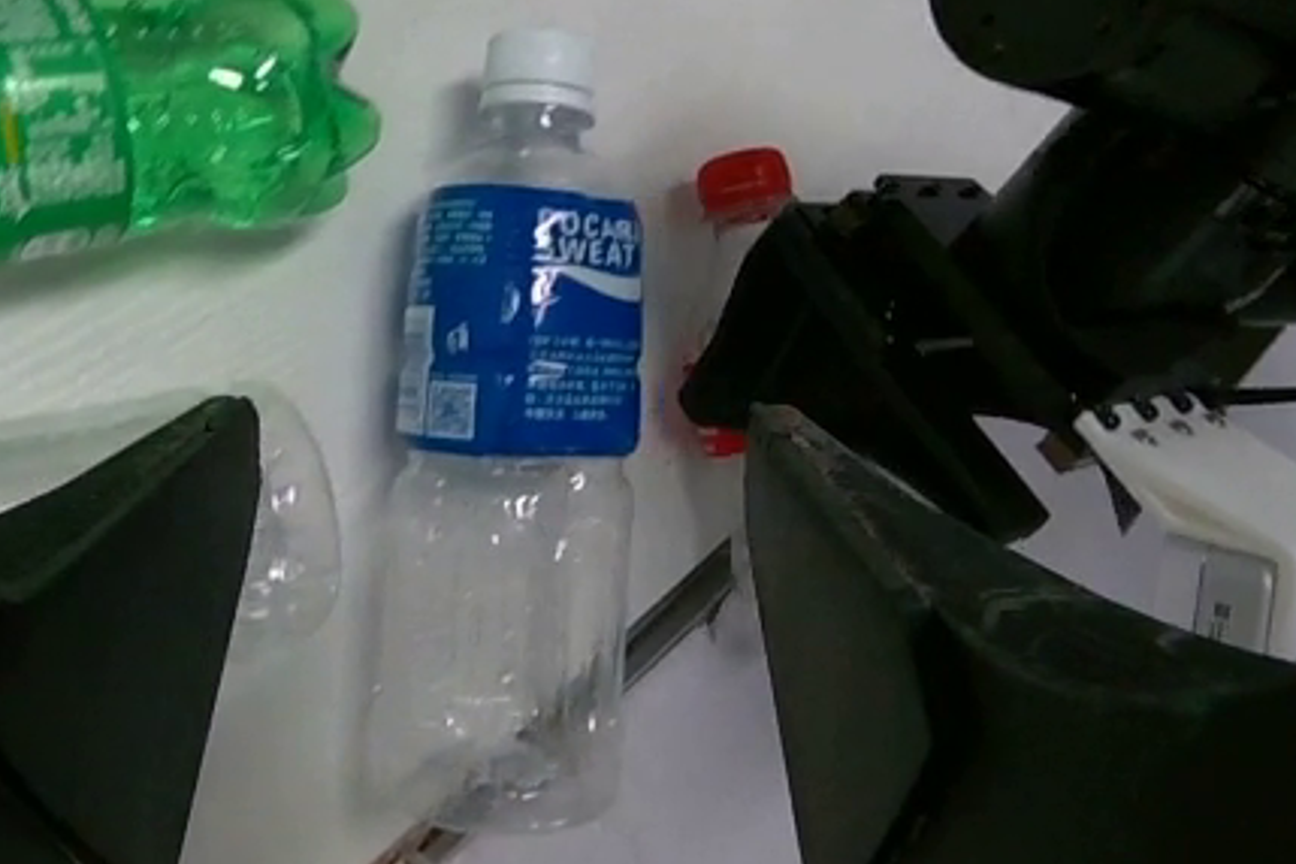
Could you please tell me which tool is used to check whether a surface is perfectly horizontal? A spirit level
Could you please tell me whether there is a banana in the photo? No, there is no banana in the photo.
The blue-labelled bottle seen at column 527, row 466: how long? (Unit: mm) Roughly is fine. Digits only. 225
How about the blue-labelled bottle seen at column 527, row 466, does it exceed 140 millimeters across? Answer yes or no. no
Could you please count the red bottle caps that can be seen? There is one red bottle cap.
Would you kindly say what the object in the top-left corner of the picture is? It is a green plastic bottle with a label.
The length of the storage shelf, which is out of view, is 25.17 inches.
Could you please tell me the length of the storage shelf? 25.17 inches
